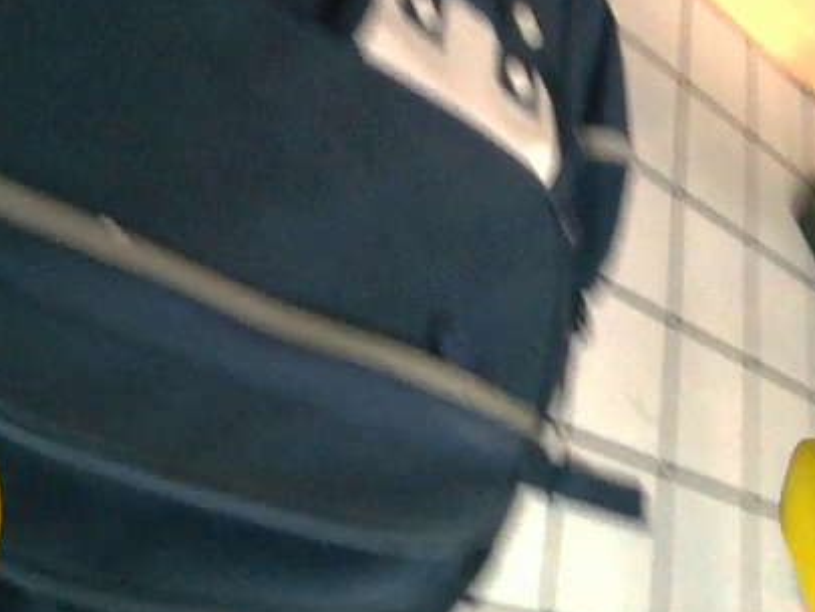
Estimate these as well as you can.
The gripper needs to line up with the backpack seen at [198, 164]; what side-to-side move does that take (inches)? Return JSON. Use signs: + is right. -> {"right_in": -2.2}
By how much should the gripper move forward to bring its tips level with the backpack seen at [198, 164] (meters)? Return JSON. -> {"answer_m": 0.156}
